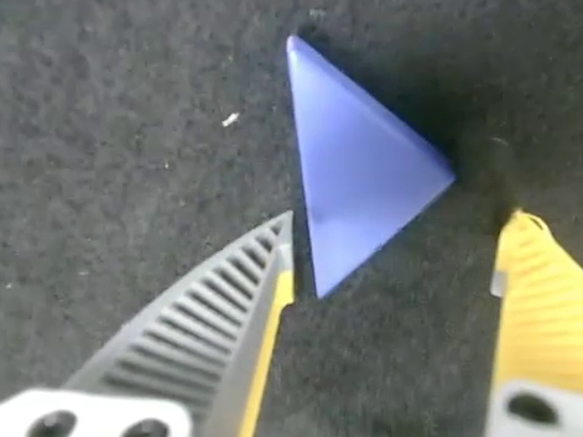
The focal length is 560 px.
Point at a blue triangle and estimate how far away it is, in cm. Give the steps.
Location: (360, 170)
Edges: (301, 167), (439, 151)
Size in the image = √((439 − 301)² + (167 − 151)²) = 139 px
Real size ≈ 3.2 cm
Distance from the camera = focal length × real size ÷ size in the image = 560 × 3.2 ÷ 139 = 12.9 cm
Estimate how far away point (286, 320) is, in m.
0.153
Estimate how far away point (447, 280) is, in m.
0.146
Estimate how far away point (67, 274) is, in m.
0.143
